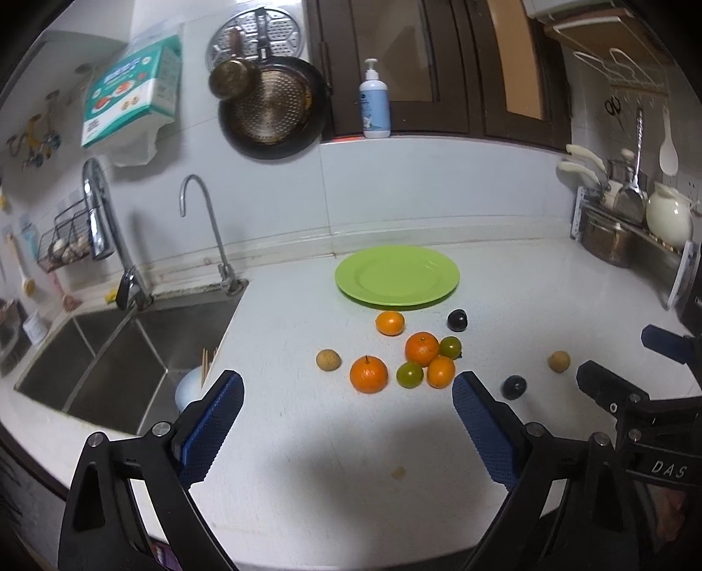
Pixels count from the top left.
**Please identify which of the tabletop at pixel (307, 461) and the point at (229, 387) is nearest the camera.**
The point at (229, 387)

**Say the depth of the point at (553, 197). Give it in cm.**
54.6cm

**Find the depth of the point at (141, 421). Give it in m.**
0.451m

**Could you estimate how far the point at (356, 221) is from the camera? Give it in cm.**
57.4cm

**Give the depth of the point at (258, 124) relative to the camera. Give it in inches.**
16.1in

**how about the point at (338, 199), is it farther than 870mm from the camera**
No

